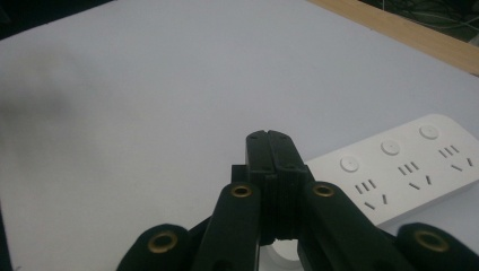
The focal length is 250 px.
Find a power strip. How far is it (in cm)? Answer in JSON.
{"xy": [403, 168], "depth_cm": 20.0}
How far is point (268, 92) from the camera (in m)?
0.307
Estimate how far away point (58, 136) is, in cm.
28.2
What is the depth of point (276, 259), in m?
0.184
